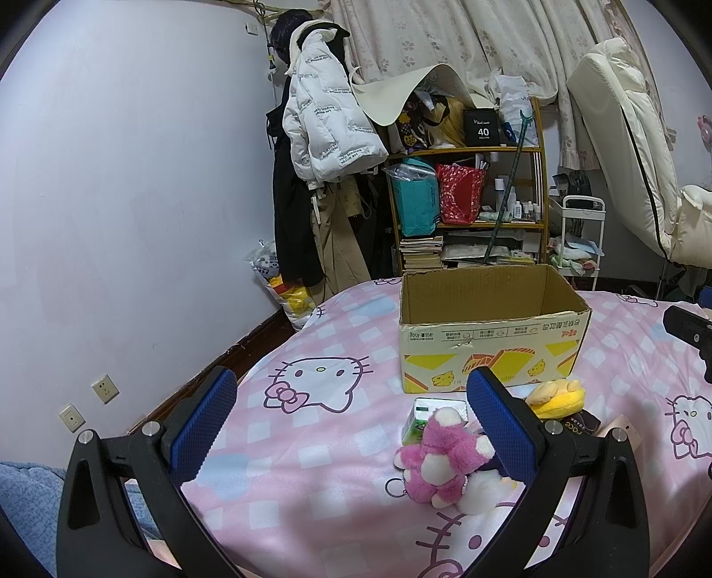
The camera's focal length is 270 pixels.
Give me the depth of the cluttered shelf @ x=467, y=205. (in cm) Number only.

103.9

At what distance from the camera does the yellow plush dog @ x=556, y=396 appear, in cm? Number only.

20.1

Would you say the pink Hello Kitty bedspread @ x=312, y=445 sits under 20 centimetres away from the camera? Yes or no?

no

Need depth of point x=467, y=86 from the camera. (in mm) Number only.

989

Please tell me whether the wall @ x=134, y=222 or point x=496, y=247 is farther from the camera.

point x=496, y=247

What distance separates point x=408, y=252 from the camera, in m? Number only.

1.211

